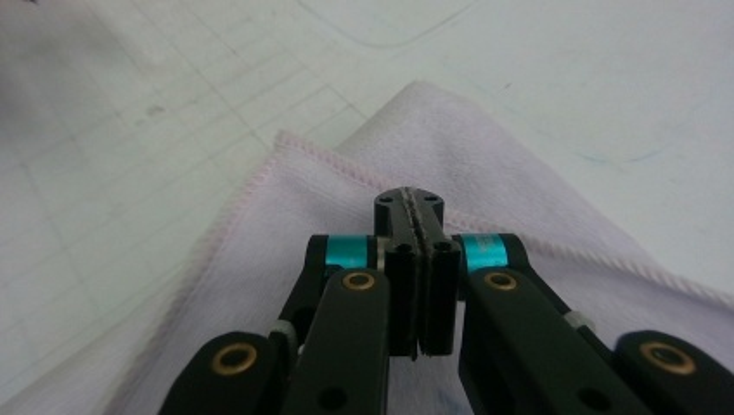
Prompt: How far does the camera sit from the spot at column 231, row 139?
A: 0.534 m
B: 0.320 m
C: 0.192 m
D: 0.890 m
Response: C

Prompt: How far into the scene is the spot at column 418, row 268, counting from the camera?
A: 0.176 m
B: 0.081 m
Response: B

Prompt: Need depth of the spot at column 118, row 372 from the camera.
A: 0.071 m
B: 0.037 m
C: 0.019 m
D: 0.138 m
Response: D

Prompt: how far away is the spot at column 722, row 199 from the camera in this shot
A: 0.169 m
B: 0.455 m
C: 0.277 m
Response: A

